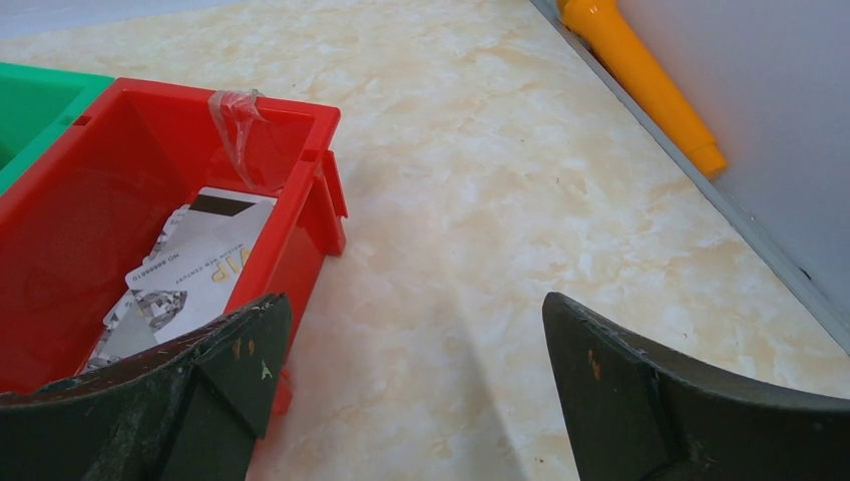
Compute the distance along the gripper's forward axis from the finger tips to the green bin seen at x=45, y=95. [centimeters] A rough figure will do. Estimated 12 cm.
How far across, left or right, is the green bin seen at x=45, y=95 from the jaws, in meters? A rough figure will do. Estimate: 0.20 m to the left.
